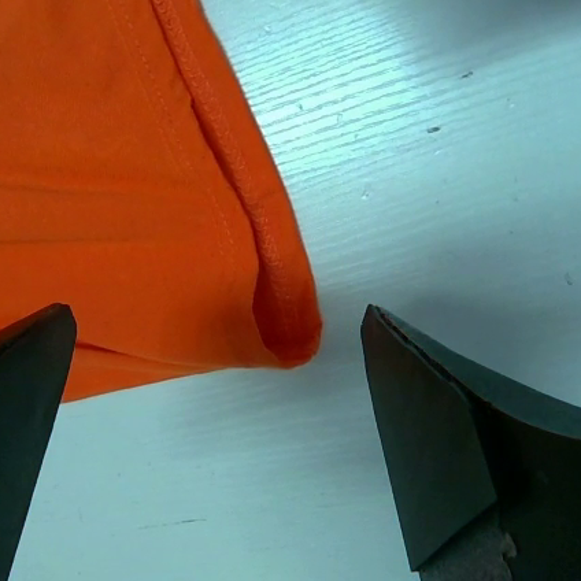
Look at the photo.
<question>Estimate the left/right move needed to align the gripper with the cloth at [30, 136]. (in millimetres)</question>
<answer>The left/right displacement of the cloth at [30, 136] relative to the tool tip is 91 mm to the left.</answer>
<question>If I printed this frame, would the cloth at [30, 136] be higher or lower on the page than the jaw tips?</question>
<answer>The cloth at [30, 136] is higher in the frame.</answer>
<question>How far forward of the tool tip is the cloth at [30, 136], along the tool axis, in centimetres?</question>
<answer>For the fingertips to be even with the cloth at [30, 136], the arm must advance 11.7 cm.</answer>
